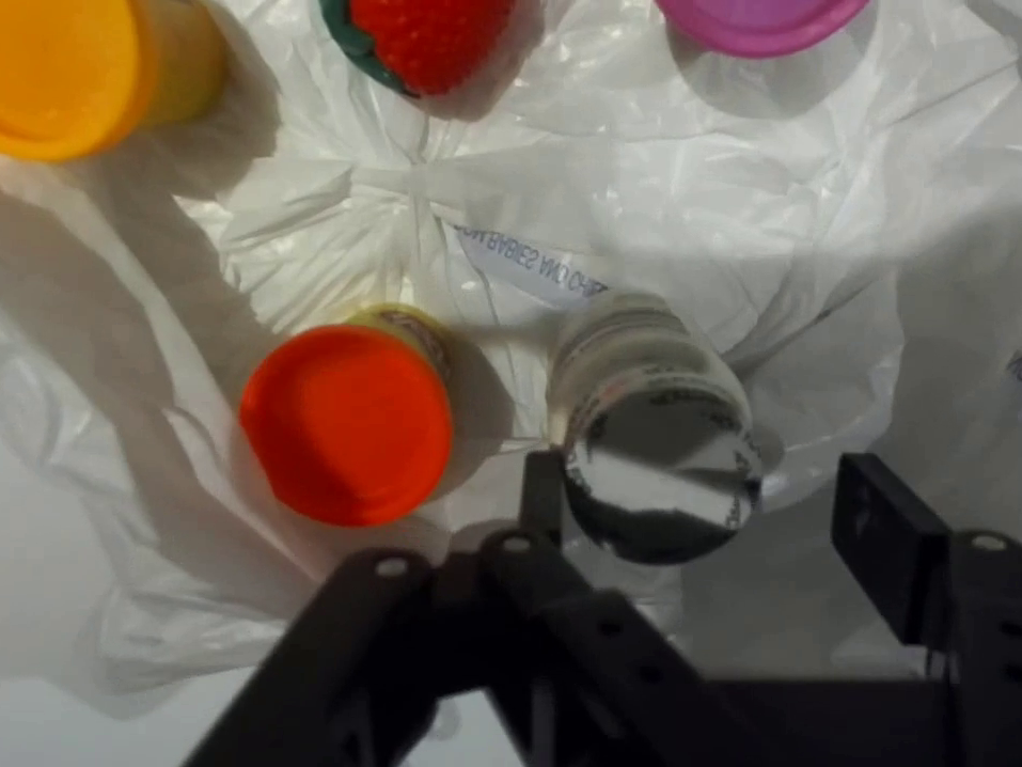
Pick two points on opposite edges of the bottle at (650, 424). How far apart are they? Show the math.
Physical size ≈ 3.8 cm
Edge pixels: (562, 453), (745, 395)
Size in the image = sqrt((745 - 562)^2 + (453 - 395)^2) = 192 px
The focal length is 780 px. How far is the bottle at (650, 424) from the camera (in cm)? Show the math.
Depth = focal length * physical size / size in the image = 780 * 3.8 / 192 = 15.4 cm
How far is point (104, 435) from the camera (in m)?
0.156
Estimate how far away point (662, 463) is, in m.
0.151
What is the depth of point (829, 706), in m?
0.091
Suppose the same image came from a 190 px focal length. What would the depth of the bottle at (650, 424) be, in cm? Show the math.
Depth = focal length * physical size / size in the image = 190 * 3.8 / 192 = 3.8 cm
